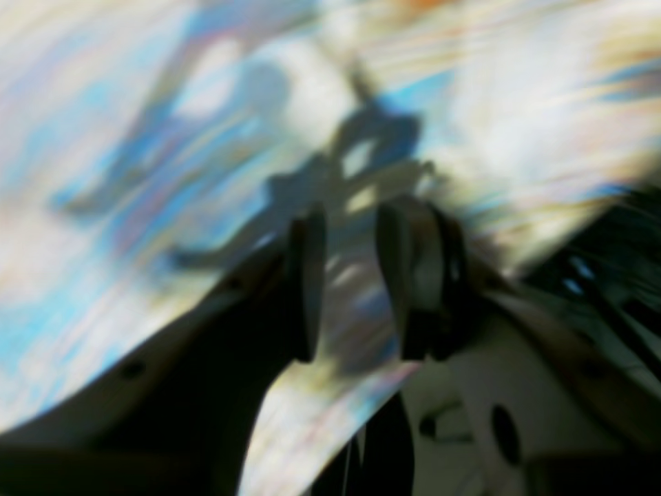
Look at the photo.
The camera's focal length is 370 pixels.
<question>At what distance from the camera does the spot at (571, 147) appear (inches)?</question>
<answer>5.2 inches</answer>
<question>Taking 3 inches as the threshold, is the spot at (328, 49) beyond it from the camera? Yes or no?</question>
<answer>yes</answer>
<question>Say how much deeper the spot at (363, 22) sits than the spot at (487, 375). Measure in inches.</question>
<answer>1.4 inches</answer>
